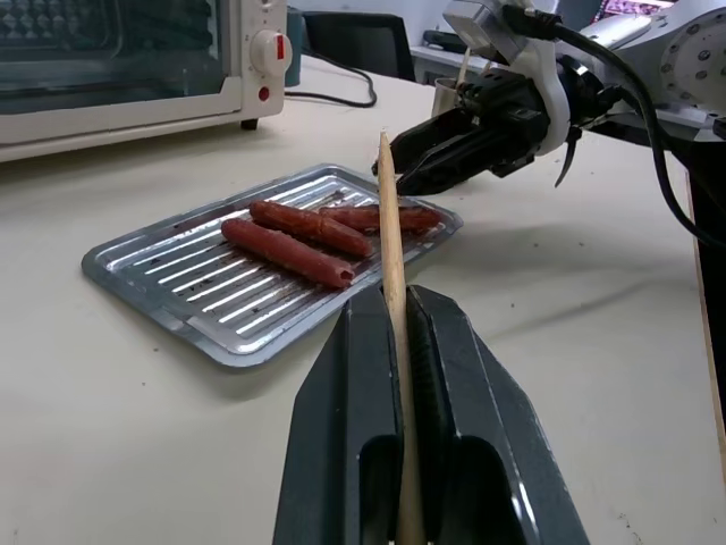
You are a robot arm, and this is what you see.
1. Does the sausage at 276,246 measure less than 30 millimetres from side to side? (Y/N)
Y.
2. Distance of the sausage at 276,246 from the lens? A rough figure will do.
Roughly 0.26 metres.
